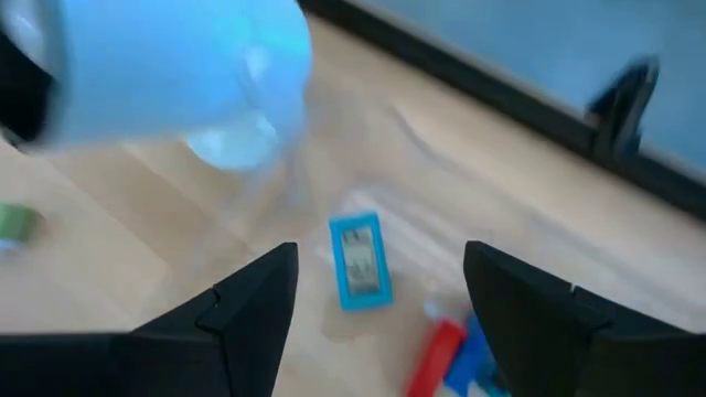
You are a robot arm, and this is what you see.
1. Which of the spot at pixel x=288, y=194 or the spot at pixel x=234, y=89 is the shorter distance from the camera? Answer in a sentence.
The closer one is the spot at pixel x=234, y=89.
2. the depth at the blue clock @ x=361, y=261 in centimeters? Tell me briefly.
Close to 24.8 cm.
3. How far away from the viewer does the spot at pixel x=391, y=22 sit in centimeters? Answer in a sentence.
Its depth is about 29.6 cm.
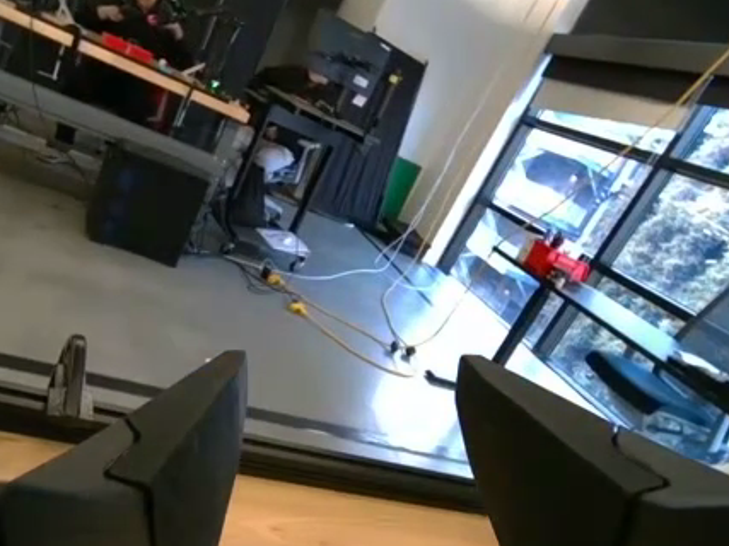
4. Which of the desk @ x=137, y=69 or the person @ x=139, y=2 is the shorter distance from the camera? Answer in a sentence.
The closer one is the desk.
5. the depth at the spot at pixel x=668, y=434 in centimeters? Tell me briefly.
Close to 270.7 cm.
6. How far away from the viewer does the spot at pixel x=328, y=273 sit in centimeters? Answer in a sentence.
Its depth is about 382.5 cm.
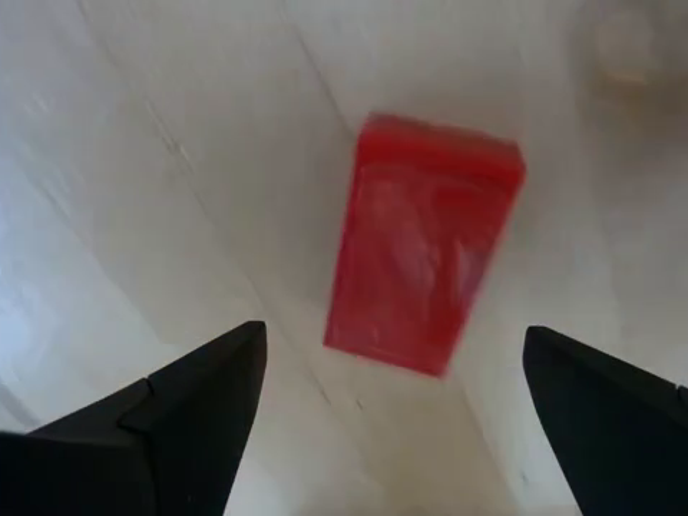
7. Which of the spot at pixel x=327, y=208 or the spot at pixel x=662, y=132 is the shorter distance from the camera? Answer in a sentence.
The closer one is the spot at pixel x=662, y=132.
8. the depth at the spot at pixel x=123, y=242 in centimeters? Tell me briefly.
Close to 14.5 cm.
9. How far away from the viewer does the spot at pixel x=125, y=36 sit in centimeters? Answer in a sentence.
Its depth is about 11.1 cm.
